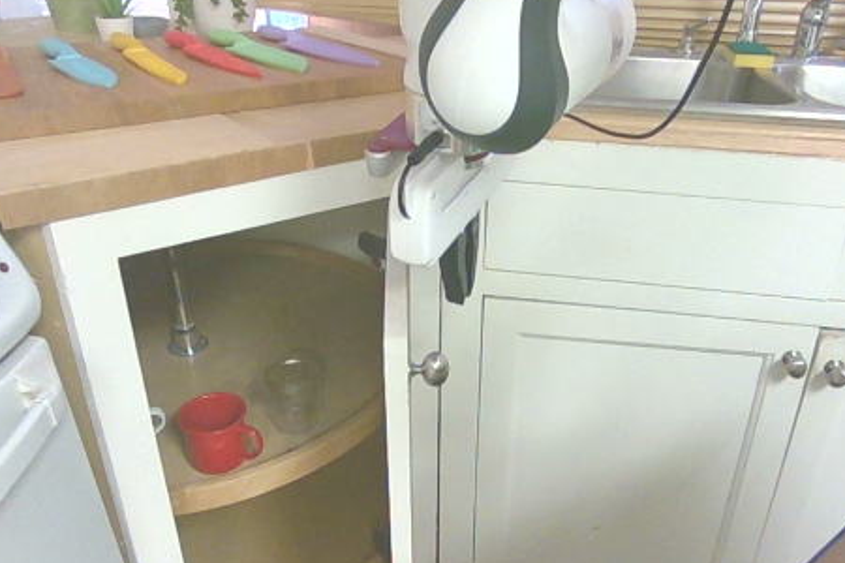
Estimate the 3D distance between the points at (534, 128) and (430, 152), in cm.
14.0
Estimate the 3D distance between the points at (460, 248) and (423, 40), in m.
0.245
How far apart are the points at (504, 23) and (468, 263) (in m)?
0.316
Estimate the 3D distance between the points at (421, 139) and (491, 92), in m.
0.168
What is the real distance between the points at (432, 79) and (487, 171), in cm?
21.9
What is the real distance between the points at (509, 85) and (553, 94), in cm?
2.7
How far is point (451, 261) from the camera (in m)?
0.671
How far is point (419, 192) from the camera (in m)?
0.553
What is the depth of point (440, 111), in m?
0.450
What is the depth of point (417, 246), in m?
0.572
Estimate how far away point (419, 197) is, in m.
0.553
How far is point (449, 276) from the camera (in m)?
0.687
